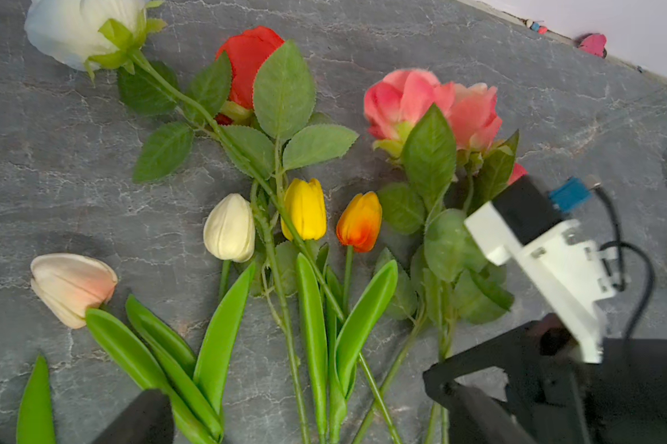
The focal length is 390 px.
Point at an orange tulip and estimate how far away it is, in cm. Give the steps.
Location: (359, 224)
Opposite edges: (351, 246), (373, 191)
Apparent span = √((373 − 351)² + (246 − 191)²) = 59 px
Real span ≈ 4.5 cm
Depth = focal length × real span ÷ apparent span = 390 × 4.5 ÷ 59 = 29.7 cm
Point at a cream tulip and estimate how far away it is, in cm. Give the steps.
Location: (72, 279)
Opposite edges: (43, 255), (99, 307)
Apparent span = √((99 − 43)² + (307 − 255)²) = 76 px
Real span ≈ 4.4 cm
Depth = focal length × real span ÷ apparent span = 390 × 4.4 ÷ 76 = 22.6 cm
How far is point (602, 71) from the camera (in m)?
0.52
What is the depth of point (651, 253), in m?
0.46
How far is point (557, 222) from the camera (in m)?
0.19
